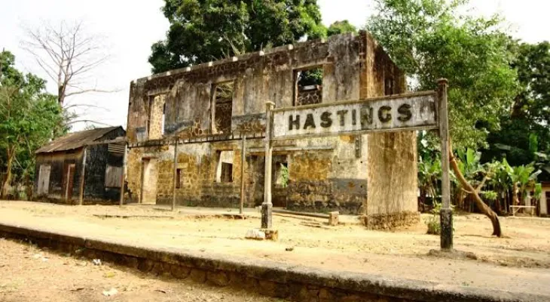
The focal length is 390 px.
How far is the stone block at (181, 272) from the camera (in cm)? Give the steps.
Edge pixels: (170, 269), (190, 273)
True span ~ 21.5 cm
Span in pixels = sqrt((190 - 170)**2 + (273 - 269)**2) = 20 px
Distance from the camera = focal length * true span / span in pixels = 390 * 21.5 / 20 = 419.2 cm
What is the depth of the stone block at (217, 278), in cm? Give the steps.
Edge pixels: (207, 278), (228, 279)
True span ~ 21.2 cm
Span in pixels = sqrt((228 - 207)**2 + (279 - 278)**2) = 21 px
Distance from the camera = focal length * true span / span in pixels = 390 * 21.2 / 21 = 393.7 cm
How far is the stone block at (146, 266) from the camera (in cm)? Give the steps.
Edge pixels: (138, 265), (153, 265)
True span ~ 18.1 cm
Span in pixels = 153 - 138 = 15 px
Distance from the camera = focal length * true span / span in pixels = 390 * 18.1 / 15 = 470.6 cm
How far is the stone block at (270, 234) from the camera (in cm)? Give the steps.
Edge pixels: (260, 230), (278, 230)
True span ~ 30.1 cm
Span in pixels = 278 - 260 = 18 px
Distance from the camera = focal length * true span / span in pixels = 390 * 30.1 / 18 = 652.2 cm
